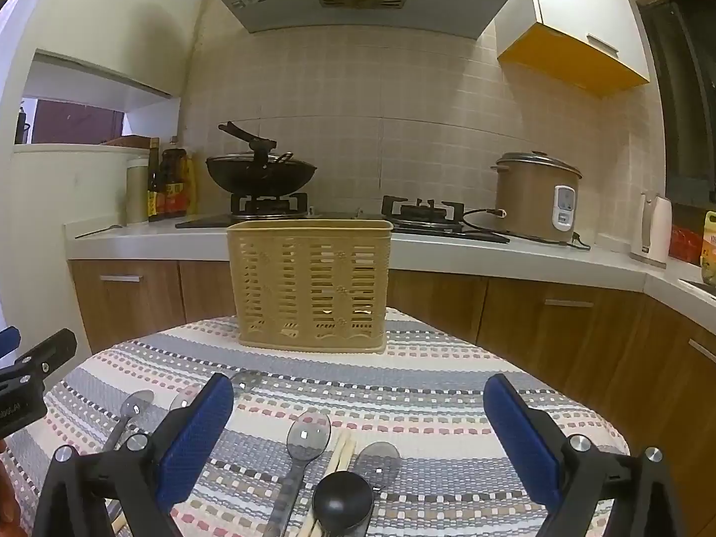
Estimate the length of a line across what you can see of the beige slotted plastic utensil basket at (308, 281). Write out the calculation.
Actual size ≈ 18.0 cm
Edges: (232, 284), (386, 286)
Size in pixels = √((386 - 232)² + (286 - 284)²) = 154 px
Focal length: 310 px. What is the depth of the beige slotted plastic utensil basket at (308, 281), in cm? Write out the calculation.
Depth = focal length · actual size / size in pixels = 310 · 18.0 / 154 = 36.2 cm
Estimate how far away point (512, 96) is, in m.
0.90
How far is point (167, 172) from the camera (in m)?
0.83
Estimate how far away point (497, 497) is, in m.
0.17
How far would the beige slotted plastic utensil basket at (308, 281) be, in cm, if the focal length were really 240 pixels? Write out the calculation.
Depth = focal length · actual size / size in pixels = 240 · 18.0 / 154 = 28.1 cm
